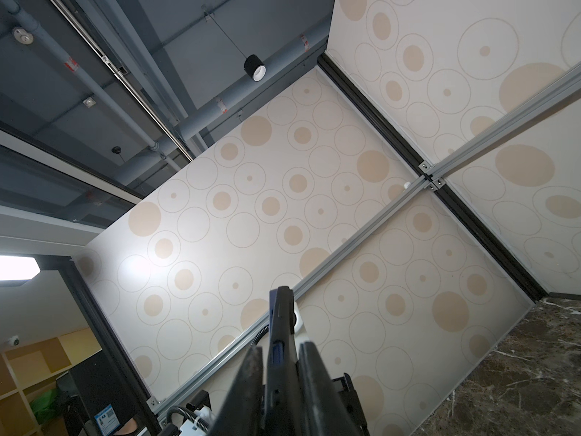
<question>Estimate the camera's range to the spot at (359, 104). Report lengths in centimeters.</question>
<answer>Roughly 83.1 centimeters</answer>
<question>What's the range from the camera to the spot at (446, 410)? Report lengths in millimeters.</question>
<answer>Roughly 596 millimeters</answer>
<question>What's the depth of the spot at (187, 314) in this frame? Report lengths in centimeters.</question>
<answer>Roughly 70.8 centimeters</answer>
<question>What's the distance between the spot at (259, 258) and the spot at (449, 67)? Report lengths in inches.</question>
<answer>Roughly 25.5 inches</answer>
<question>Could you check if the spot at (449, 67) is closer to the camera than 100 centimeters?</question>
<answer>Yes</answer>
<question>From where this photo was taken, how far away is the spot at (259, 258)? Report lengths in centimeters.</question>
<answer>Roughly 74.3 centimeters</answer>
